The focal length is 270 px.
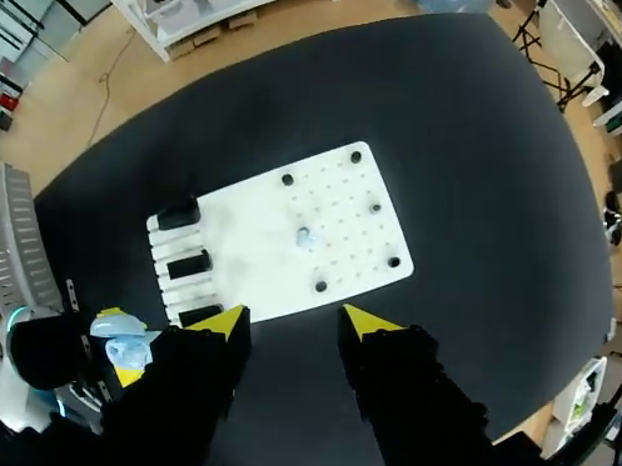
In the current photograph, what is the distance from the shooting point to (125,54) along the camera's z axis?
1.295 m

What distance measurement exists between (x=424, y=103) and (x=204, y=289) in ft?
1.179

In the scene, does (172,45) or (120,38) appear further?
(120,38)

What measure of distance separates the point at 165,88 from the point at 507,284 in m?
1.709

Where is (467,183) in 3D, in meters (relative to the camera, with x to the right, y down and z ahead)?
(0.189, -0.057, 0.276)

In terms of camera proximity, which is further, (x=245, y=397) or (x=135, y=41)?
(x=135, y=41)

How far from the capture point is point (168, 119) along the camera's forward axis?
1.062ft

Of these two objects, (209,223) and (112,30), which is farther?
(112,30)

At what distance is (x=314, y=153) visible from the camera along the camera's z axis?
0.975 feet

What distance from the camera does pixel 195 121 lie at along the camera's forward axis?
0.318 metres

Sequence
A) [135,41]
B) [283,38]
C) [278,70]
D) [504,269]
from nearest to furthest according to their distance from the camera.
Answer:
[504,269] < [278,70] < [283,38] < [135,41]

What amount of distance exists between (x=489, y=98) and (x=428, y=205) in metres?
0.205

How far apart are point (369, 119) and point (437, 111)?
0.094 meters

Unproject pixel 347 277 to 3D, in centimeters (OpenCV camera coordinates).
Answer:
(3.8, 4.8, 27.5)

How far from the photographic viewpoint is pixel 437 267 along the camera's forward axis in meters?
0.272

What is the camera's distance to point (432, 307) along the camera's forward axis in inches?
10.56

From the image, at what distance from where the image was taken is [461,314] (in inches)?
10.37

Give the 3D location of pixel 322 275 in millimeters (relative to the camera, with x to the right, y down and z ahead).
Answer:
(12, 45, 278)

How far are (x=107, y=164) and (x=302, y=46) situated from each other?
0.364m

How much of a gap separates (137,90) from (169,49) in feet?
1.109

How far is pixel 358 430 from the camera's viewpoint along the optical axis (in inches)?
10.32

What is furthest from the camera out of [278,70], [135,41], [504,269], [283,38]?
[135,41]

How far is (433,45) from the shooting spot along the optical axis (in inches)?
11.65
